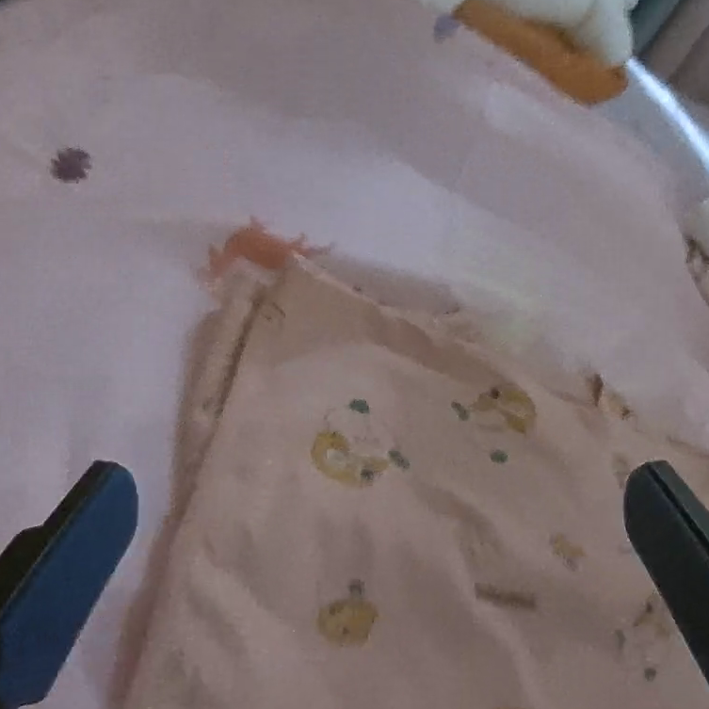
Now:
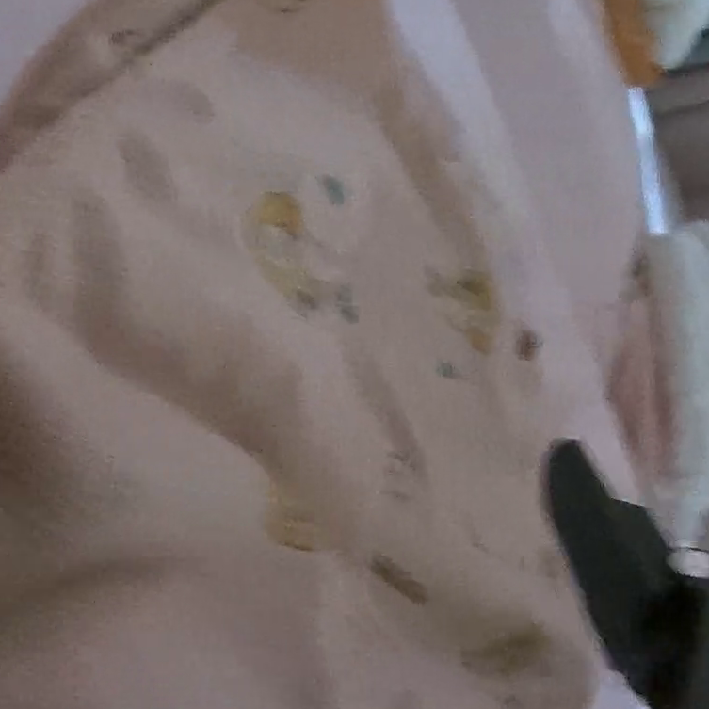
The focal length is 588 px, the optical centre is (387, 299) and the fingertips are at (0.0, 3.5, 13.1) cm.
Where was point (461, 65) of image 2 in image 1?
[450, 217]
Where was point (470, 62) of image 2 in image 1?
[458, 206]
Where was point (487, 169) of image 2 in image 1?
[493, 290]
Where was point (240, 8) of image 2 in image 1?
[254, 347]
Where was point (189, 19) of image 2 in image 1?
[232, 372]
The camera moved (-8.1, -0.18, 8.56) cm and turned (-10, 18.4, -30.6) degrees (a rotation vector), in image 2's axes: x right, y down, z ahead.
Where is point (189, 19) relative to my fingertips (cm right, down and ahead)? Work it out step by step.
Same point in image 1: (232, 372)
Lens distortion: too large to triangulate
Depth by eye ≈ 11.8 cm
Right of the camera ≈ -4.5 cm
Down from the camera ≈ -6.4 cm
From the fingertips = (right, down, depth) - fingertips = (-4.5, -6.4, 11.8) - (0.0, 3.5, 13.1) = (-4.5, -9.9, -1.3) cm
Between the fingers? no
